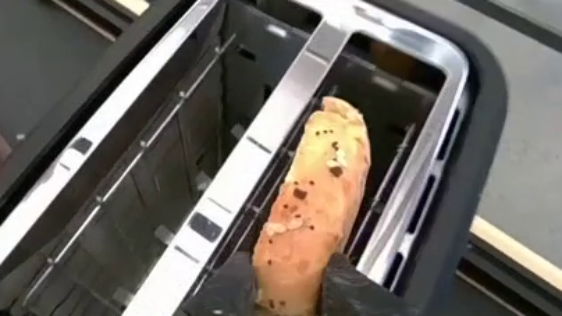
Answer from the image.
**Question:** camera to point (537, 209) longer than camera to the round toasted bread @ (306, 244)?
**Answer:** yes

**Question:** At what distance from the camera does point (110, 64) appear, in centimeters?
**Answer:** The depth is 14.4 cm.

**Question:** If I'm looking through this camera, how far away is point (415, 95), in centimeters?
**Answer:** About 15.7 cm from the camera.

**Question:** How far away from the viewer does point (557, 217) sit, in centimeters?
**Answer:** Roughly 129.1 cm.

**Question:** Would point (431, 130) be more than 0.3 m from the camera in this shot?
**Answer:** no

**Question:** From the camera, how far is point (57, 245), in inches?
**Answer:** I'd estimate 4.6 in.

